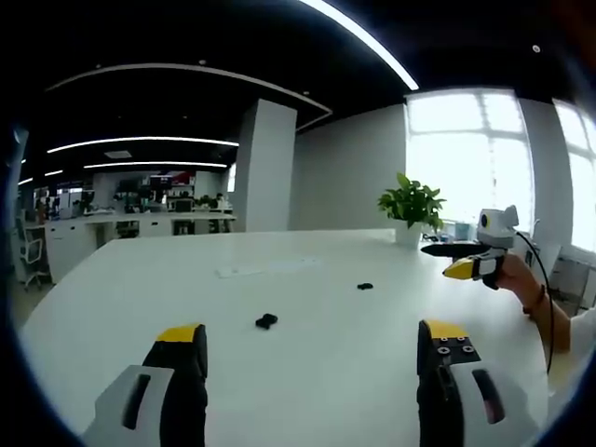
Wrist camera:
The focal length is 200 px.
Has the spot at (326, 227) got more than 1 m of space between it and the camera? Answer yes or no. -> Yes.
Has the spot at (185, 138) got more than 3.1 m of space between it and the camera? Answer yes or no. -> Yes.
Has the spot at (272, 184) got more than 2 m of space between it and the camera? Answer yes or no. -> Yes.
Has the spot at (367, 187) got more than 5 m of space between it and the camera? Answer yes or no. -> No.
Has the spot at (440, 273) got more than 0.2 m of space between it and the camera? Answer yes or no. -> Yes.
